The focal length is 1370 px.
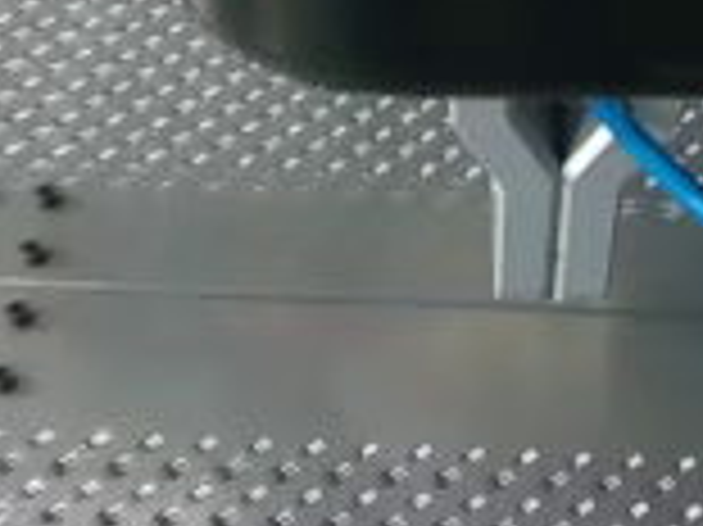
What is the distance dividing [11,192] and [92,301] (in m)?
0.069

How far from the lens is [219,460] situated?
20.36 inches

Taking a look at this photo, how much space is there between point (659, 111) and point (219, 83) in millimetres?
202

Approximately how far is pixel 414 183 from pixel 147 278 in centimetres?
12.1

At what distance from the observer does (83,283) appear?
22.26 inches

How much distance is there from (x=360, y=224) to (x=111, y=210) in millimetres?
105

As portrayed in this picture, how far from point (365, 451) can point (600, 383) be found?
9.6 cm

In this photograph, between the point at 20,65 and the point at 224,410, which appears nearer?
the point at 224,410

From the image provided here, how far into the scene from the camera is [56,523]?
0.505 metres

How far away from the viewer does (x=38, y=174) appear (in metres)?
0.599

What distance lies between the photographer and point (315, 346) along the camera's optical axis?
54.6 centimetres

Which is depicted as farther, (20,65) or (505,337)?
(20,65)

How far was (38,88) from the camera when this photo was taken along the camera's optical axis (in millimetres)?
630

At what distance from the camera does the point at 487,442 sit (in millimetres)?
521

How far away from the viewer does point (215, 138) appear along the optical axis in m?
0.611

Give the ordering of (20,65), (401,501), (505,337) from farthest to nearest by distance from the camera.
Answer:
(20,65)
(505,337)
(401,501)

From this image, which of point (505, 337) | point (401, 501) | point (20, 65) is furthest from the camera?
point (20, 65)

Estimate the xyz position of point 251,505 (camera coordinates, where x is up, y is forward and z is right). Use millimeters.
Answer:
(-87, 506, -36)

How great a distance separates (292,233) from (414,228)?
0.051 meters

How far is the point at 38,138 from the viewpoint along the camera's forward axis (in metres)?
0.611

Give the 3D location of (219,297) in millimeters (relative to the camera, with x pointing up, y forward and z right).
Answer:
(-14, 562, -53)

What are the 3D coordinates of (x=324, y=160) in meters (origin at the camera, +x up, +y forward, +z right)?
(0.045, 0.604, -0.012)
